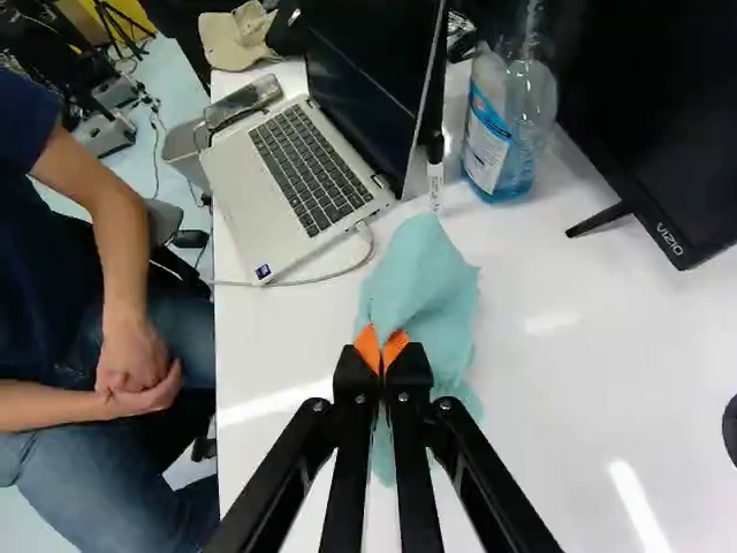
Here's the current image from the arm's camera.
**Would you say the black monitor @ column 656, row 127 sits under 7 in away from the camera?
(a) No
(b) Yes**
(a)

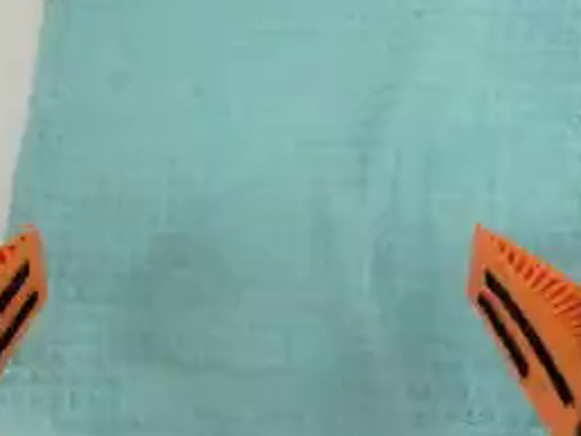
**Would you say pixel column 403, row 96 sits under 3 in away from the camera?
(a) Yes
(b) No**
(b)

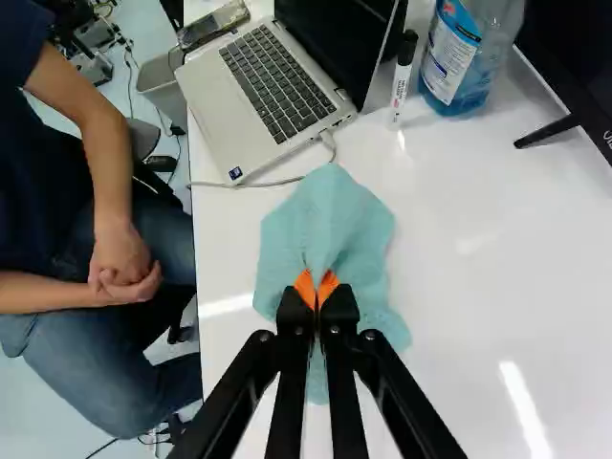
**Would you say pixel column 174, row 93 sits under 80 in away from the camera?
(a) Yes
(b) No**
(a)

